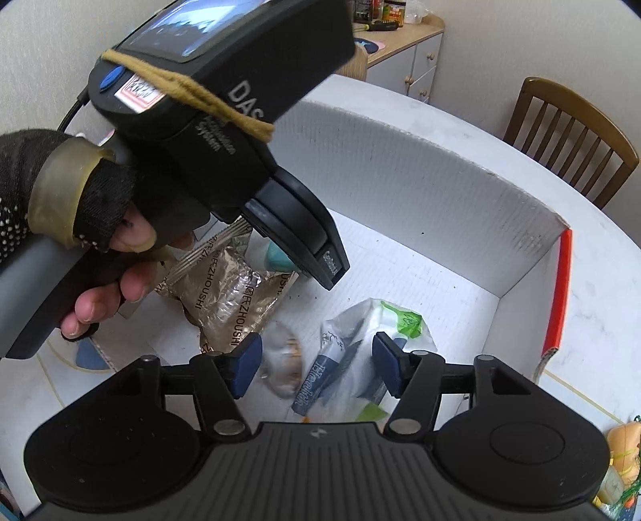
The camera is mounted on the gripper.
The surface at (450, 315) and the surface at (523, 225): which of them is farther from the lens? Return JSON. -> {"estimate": "surface at (450, 315)"}
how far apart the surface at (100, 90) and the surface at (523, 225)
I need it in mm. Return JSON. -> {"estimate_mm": 237}
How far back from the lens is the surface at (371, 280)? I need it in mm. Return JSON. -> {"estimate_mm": 247}
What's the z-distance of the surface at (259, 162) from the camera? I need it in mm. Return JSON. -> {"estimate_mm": 88}
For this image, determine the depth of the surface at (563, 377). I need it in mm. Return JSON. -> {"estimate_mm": 195}
